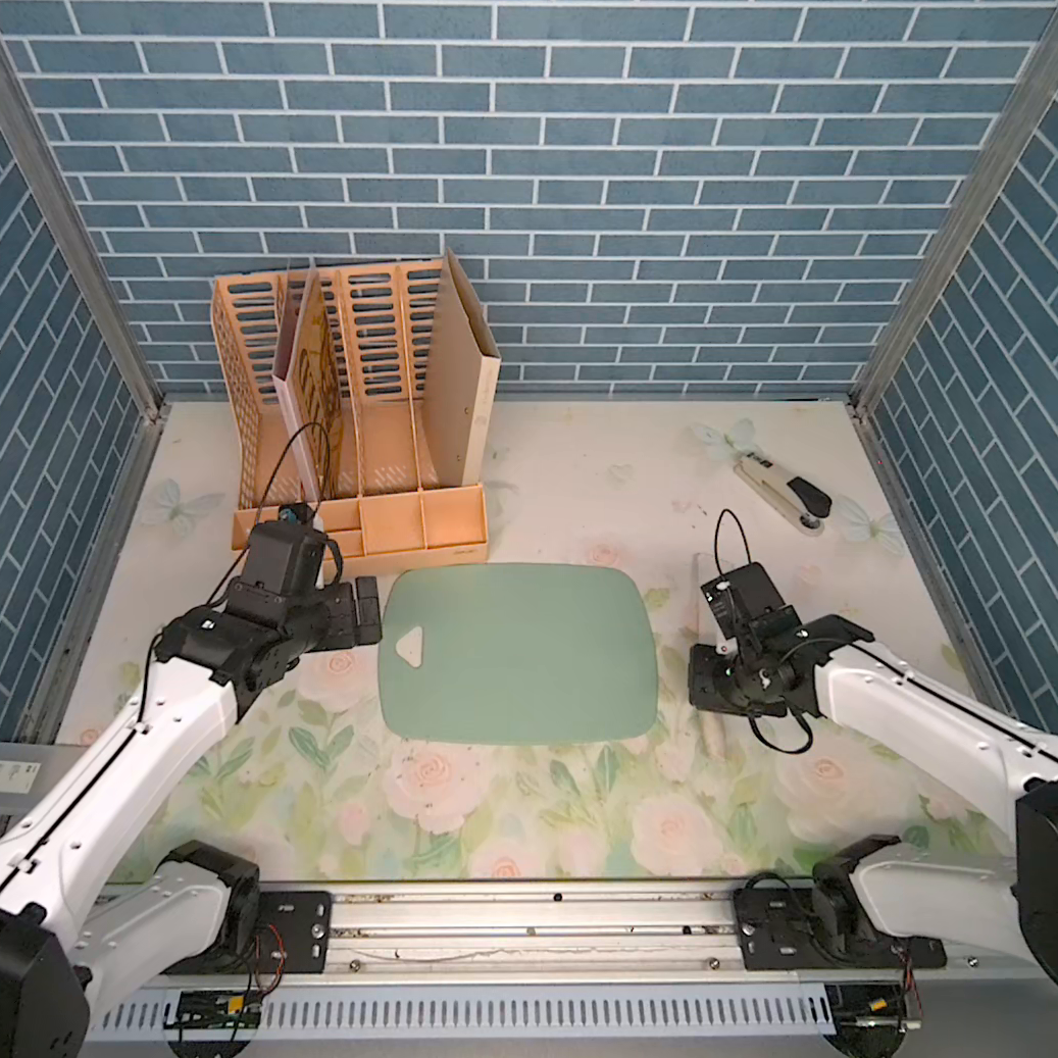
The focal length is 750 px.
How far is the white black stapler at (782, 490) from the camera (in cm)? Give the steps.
Edge pixels: (738, 460), (826, 521)
Real size: about 14.9 cm
Size in the image = sqrt((826 - 738)^2 + (521 - 460)^2) = 107 px
Distance = focal length * real size / size in the image = 750 * 14.9 / 107 = 104.4 cm
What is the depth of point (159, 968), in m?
0.568
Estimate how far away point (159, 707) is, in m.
0.512
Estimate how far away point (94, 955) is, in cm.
48.2
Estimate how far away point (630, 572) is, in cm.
103.2
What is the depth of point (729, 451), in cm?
117.3
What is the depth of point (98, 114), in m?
0.910
